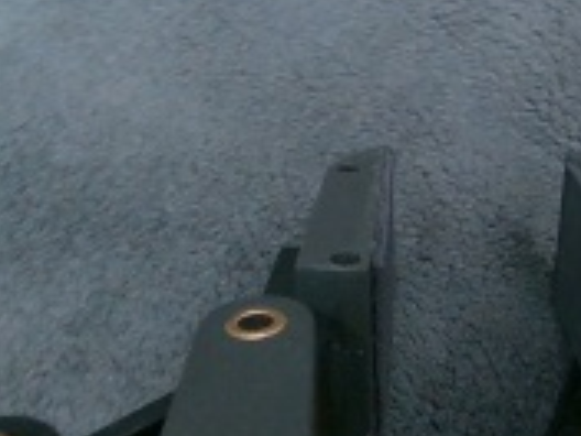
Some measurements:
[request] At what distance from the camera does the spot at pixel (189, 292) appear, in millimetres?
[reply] Approximately 118 millimetres.
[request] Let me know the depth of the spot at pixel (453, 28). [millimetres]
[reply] I'd say 144 millimetres.
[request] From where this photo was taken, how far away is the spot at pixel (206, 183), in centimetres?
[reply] Close to 13.5 centimetres.
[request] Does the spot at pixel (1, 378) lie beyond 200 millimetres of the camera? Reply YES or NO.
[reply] NO
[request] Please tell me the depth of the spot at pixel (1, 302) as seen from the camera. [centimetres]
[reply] Maybe 13.7 centimetres.
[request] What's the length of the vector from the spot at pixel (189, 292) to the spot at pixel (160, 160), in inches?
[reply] About 1.3 inches, straight-line.
